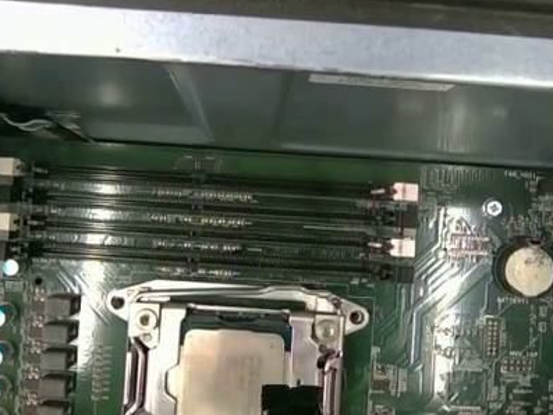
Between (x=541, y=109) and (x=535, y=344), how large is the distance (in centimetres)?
12.7

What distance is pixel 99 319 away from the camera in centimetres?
21.4

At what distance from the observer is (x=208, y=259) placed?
21.6cm

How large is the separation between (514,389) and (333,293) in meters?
0.082

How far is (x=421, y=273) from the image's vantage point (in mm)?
222

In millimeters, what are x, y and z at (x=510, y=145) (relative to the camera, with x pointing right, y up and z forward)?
(76, 20, 181)

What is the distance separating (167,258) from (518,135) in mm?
131

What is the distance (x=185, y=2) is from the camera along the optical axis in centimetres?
7.0

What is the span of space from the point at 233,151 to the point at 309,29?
0.469 feet

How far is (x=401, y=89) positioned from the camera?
4.85 inches

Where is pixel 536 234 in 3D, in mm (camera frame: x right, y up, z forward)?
(104, -11, 225)

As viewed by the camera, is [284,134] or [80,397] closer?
[284,134]

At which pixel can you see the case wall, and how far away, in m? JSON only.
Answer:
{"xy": [259, 67], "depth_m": 0.072}

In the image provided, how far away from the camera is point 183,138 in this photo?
204mm

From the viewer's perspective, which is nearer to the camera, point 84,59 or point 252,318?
point 84,59

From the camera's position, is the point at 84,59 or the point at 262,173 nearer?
the point at 84,59

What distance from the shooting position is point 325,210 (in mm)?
219

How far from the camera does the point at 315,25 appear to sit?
71mm
